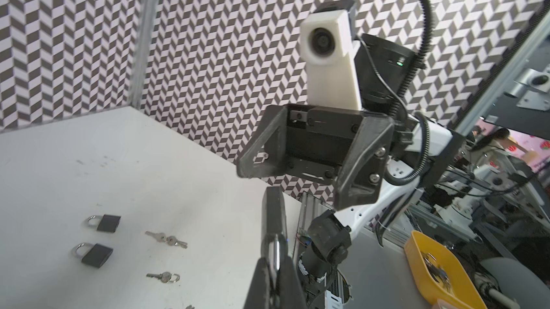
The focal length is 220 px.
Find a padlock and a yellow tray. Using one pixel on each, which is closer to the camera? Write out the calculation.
Padlock: pixel (98, 254), depth ≈ 35.4 cm
Yellow tray: pixel (435, 291), depth ≈ 56.9 cm
Compare the depths: 35.4 < 56.9
Closer: padlock
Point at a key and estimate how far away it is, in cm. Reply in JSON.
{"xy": [171, 239], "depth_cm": 43.5}
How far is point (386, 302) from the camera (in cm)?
53.5
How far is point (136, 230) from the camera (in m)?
0.421
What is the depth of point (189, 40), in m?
0.732
